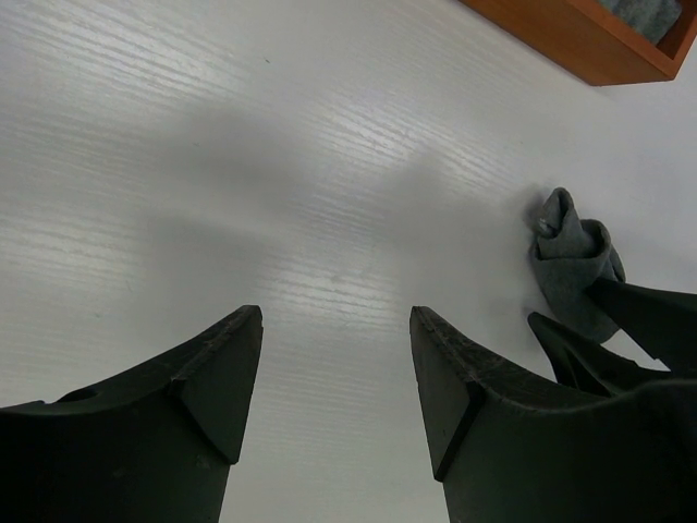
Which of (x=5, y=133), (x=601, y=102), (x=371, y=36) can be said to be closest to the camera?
(x=5, y=133)

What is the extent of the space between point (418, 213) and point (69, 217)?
0.168 meters

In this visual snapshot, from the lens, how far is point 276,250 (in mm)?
216

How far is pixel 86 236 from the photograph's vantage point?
18.6cm

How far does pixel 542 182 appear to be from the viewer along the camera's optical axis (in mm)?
256

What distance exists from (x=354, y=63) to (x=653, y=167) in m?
0.219

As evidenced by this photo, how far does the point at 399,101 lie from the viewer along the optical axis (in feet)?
0.696

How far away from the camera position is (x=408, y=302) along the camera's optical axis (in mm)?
252

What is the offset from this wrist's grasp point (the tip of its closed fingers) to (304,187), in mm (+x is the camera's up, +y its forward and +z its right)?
(55, 61, -17)

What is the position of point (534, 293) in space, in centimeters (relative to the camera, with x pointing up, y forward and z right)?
(-1.7, 28.2, 12.1)

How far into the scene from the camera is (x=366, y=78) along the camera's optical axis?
0.204 metres

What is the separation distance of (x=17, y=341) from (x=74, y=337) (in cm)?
2.2

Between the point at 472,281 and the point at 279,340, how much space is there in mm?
122

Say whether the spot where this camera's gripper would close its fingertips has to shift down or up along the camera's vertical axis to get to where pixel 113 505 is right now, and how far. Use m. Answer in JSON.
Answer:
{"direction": "down", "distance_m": 0.019}

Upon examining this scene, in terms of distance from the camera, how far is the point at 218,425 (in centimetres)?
10.1

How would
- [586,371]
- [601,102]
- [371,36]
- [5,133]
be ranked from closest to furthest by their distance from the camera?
[5,133]
[371,36]
[586,371]
[601,102]

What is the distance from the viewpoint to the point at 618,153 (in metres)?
0.268

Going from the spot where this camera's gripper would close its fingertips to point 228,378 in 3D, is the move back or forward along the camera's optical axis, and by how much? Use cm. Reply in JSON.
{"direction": "back", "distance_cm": 4.1}

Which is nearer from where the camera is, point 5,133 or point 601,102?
point 5,133

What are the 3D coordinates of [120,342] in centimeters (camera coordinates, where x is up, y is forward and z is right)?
(-3.6, 20.5, -11.2)

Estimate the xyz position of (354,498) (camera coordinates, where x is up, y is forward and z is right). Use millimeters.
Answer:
(-157, 288, 2)

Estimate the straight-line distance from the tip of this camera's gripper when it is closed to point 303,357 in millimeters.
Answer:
100

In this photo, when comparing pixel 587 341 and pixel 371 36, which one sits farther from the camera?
pixel 587 341

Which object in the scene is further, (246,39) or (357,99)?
(357,99)

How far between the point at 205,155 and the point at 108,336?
0.098 m

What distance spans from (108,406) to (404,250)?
191 mm

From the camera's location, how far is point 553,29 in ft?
0.657
